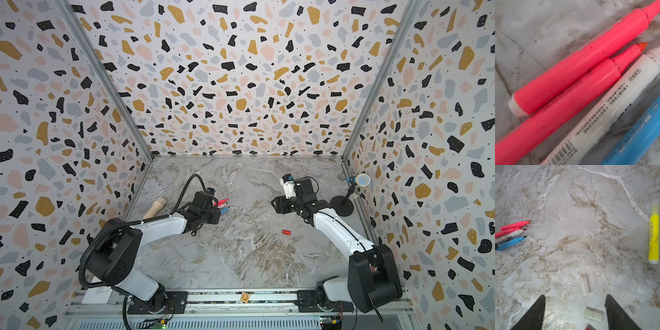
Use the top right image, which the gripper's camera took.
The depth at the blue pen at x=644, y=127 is 12.6 cm.
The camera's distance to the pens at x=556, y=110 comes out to 13.5 cm.
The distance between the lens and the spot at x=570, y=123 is 14.5 cm.
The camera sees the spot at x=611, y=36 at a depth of 13.4 cm.
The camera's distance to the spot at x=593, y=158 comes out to 14.1 cm.
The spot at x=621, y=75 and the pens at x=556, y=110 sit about 4.3 cm from each other.
